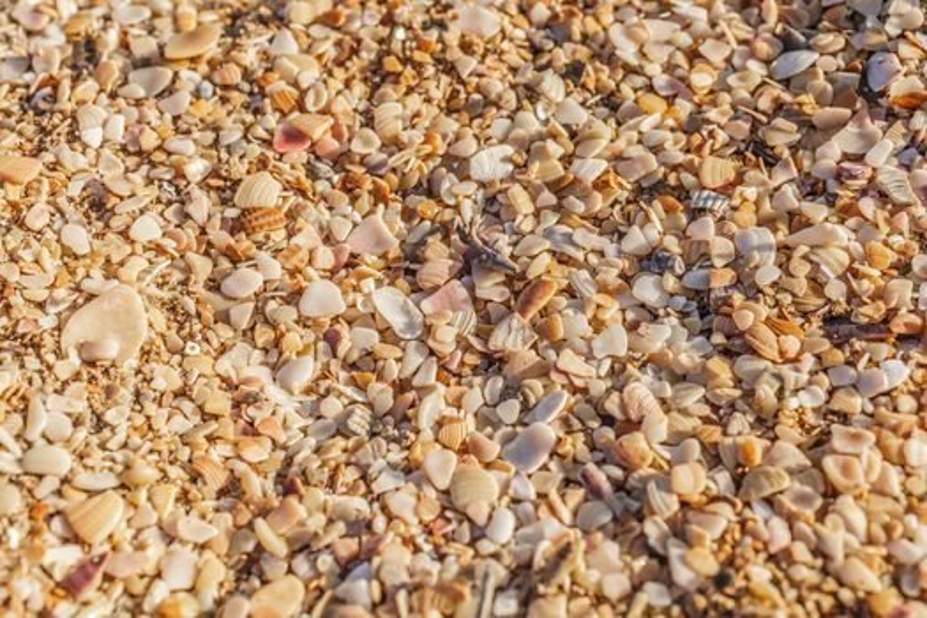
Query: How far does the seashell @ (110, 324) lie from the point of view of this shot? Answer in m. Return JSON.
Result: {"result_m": 0.427}
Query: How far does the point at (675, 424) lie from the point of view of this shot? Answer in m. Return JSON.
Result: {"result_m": 0.415}
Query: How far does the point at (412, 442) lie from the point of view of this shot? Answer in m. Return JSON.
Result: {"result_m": 0.417}
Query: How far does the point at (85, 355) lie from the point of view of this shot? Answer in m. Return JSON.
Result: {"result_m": 0.423}
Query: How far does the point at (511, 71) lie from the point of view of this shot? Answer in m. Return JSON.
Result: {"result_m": 0.486}
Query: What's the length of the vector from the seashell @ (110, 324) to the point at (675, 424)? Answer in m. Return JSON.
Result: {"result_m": 0.131}
